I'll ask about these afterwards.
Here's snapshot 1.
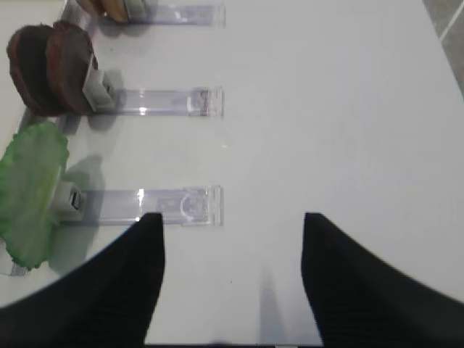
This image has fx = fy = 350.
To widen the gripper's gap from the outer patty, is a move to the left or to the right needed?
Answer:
Right.
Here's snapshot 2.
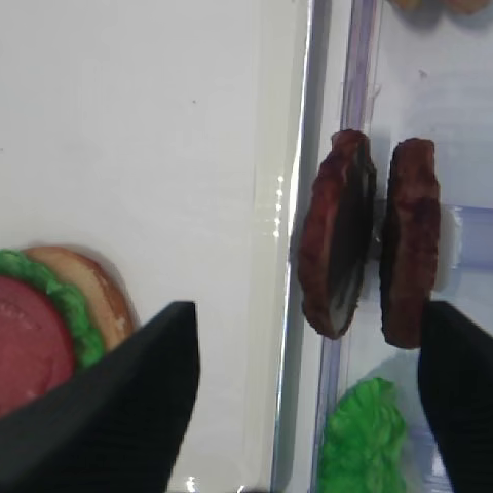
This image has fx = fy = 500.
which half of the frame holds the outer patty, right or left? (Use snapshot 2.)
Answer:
Right.
